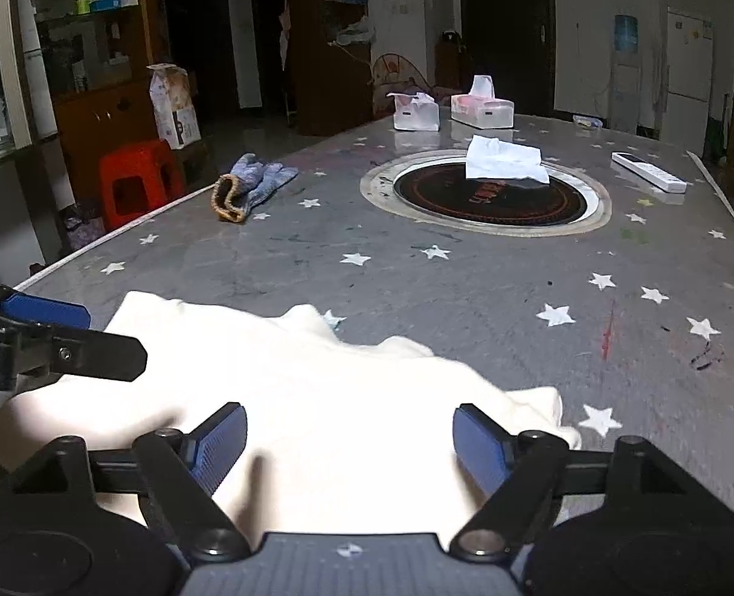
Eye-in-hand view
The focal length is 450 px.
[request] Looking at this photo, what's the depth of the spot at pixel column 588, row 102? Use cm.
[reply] 401.5 cm
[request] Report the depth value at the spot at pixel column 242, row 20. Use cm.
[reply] 417.6 cm
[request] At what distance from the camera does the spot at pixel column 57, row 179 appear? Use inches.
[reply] 63.8 in
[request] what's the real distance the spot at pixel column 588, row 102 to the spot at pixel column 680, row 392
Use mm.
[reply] 4857 mm
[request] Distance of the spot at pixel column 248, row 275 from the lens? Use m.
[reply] 0.362 m
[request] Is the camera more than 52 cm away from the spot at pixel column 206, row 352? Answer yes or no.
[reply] No
